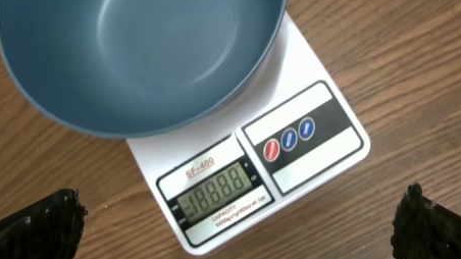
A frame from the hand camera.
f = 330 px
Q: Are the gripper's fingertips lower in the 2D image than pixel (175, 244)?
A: No.
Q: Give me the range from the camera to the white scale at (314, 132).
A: 23cm.
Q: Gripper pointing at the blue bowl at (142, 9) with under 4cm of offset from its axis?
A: No.
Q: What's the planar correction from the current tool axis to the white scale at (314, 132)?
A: Right 5cm / down 6cm.
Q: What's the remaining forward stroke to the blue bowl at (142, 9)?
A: 17cm.
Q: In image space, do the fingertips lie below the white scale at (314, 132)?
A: Yes.
